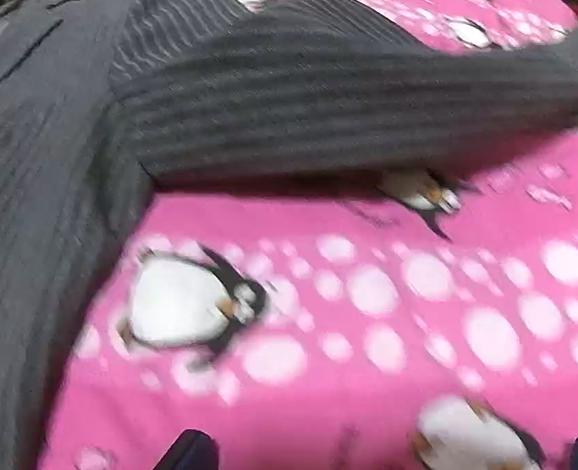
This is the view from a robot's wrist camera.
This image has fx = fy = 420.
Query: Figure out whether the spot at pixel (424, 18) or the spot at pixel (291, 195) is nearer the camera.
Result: The spot at pixel (291, 195).
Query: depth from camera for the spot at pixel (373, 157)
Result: 16.5 centimetres.
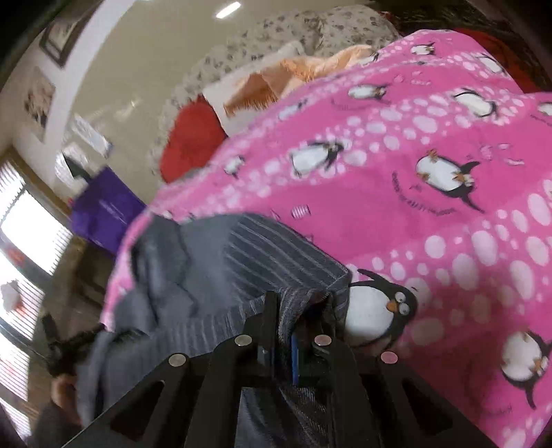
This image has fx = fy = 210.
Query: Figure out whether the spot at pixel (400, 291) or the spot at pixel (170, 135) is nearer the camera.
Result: The spot at pixel (400, 291).
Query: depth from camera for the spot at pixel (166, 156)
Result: 75.1 centimetres.
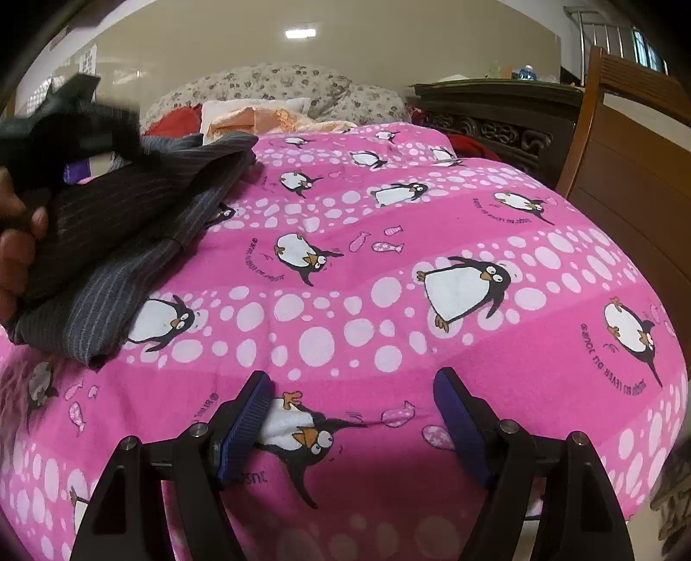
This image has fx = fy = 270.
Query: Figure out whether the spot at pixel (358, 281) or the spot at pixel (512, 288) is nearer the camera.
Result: The spot at pixel (512, 288).
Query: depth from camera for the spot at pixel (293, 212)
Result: 22.8 centimetres.
